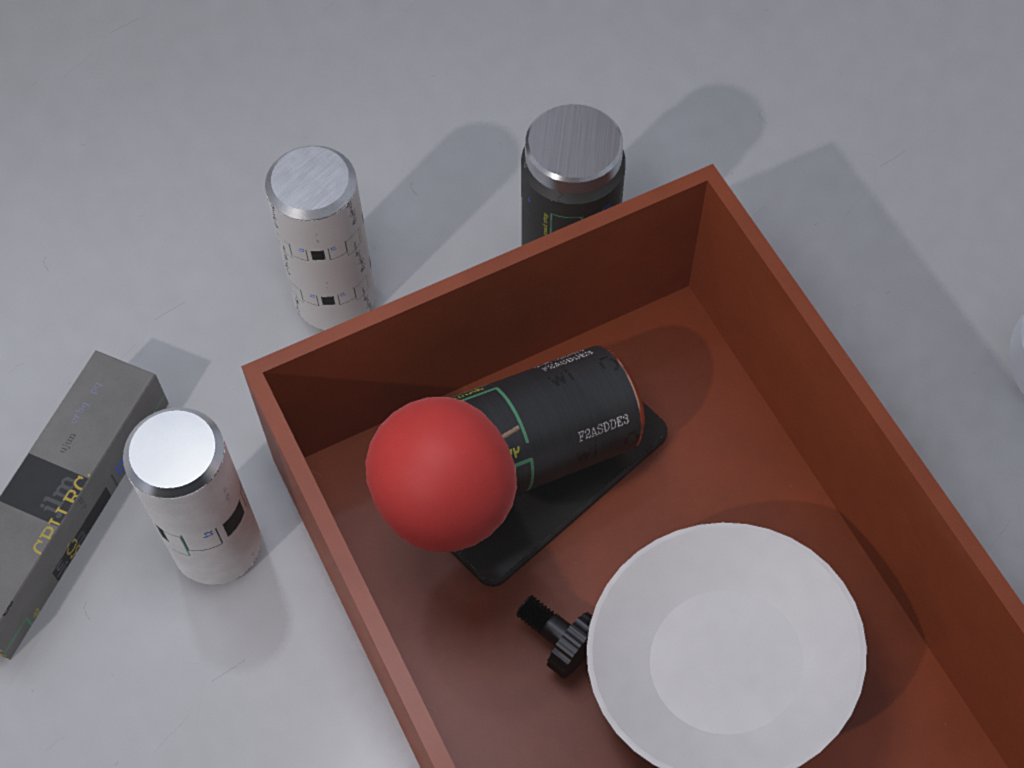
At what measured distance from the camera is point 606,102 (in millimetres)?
1067

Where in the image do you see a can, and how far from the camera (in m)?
[321, 234], 0.879 m

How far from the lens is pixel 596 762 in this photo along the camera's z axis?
2.766 ft

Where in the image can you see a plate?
[726,650]

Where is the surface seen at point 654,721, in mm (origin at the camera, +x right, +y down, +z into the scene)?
(77, 183, 820)

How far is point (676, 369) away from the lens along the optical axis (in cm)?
96.1

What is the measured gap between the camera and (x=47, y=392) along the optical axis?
96.1 cm

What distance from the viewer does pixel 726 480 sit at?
0.924 meters

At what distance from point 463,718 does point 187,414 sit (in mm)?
232

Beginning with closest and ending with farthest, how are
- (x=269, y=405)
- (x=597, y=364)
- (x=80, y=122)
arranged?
(x=269, y=405) → (x=597, y=364) → (x=80, y=122)

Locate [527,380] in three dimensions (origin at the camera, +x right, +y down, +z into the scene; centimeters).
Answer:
(0.9, -0.2, 86.9)

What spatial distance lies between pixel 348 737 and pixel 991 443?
0.431 metres

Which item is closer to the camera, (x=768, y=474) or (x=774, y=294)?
(x=774, y=294)

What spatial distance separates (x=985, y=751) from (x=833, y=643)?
112mm

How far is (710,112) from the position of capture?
1.062m

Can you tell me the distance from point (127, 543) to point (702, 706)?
1.166ft

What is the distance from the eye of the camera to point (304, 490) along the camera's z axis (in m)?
0.795

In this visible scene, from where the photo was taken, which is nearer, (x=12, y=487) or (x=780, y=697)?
(x=780, y=697)

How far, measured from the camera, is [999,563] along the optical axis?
0.900m
